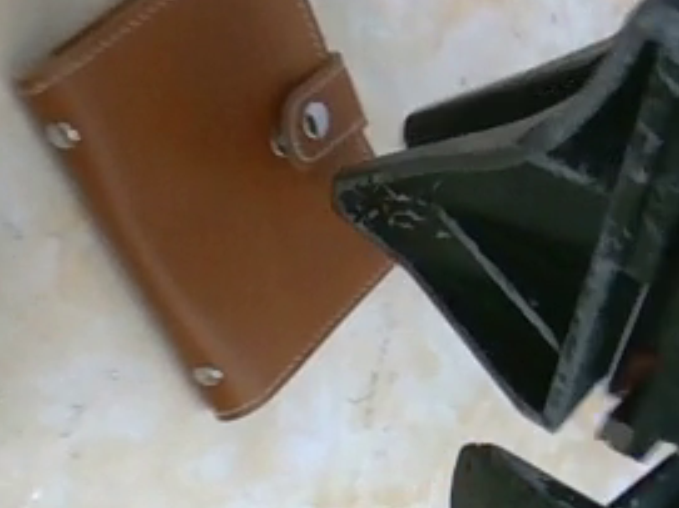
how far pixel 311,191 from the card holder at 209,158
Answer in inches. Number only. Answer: 1.4
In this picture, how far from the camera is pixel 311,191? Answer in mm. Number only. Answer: 294
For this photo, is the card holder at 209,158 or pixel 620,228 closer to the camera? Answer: pixel 620,228
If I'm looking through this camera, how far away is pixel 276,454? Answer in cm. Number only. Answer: 30.9
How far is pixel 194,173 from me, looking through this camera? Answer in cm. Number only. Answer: 26.7
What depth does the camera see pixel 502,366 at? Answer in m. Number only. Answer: 0.245
